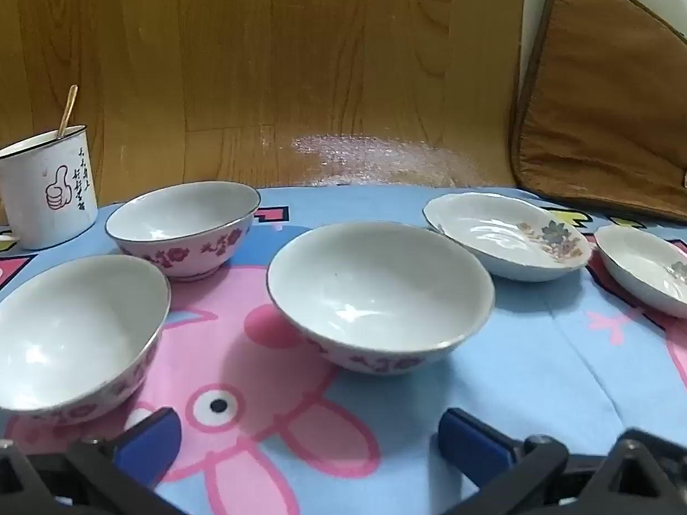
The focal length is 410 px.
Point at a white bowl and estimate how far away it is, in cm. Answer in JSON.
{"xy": [383, 296], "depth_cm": 19.6}
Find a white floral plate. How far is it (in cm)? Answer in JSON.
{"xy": [650, 266], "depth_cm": 25.0}
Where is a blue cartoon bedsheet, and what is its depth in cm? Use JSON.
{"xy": [306, 444], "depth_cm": 14.5}
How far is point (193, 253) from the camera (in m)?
0.202
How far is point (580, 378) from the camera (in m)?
0.166
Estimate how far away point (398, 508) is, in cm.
12.3
